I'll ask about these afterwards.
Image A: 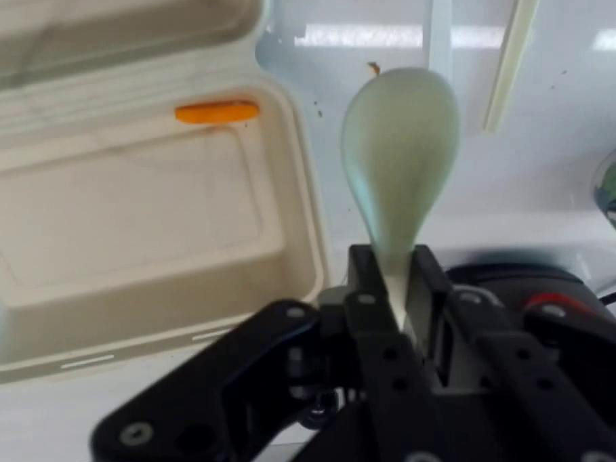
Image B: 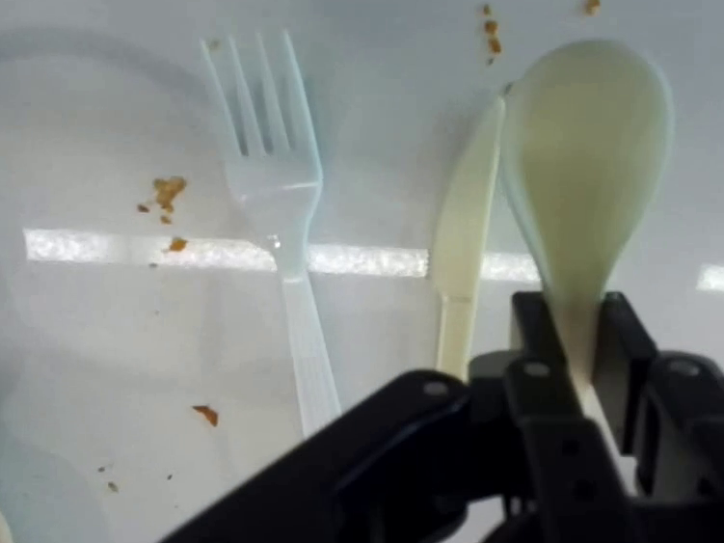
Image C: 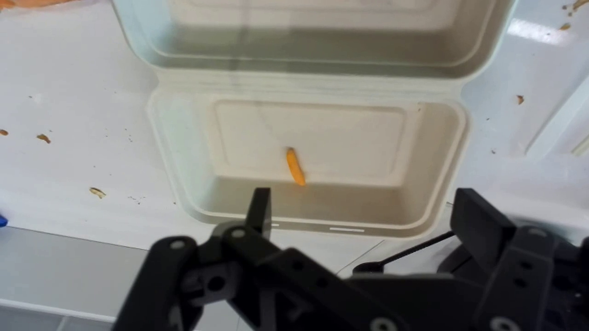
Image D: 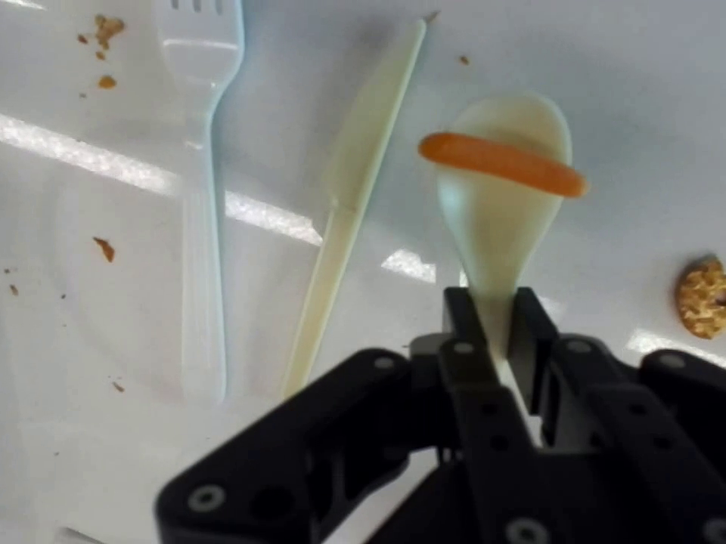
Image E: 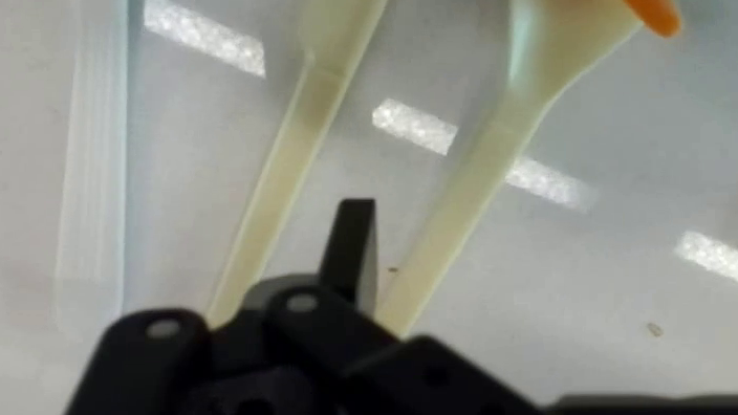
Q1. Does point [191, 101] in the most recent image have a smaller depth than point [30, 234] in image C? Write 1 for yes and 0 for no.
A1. 1

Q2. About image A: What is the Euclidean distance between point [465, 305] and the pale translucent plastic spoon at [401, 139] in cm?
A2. 6.2cm

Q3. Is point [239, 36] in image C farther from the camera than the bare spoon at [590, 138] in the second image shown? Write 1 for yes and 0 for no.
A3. 1

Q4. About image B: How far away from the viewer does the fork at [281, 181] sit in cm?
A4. 20.7cm

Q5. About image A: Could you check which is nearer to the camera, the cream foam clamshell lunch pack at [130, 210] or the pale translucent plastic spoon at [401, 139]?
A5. the pale translucent plastic spoon

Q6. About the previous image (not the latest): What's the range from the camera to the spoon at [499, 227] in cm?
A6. 15.4cm

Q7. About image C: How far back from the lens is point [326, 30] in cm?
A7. 22.9cm

